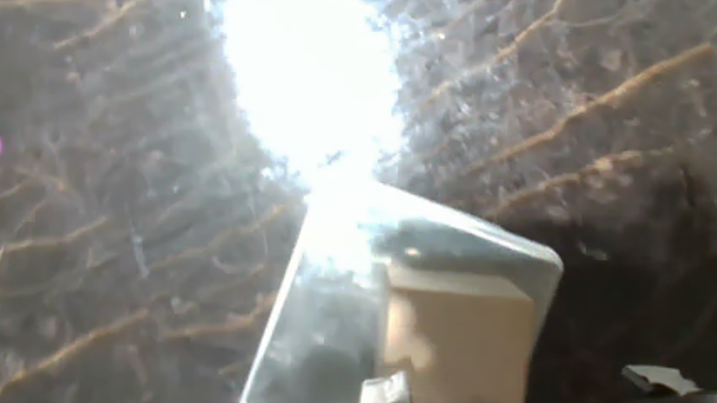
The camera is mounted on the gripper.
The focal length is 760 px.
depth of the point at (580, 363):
0.320 m.
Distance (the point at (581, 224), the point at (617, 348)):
0.055 m.
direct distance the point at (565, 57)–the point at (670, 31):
0.045 m.
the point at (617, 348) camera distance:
0.320 m.
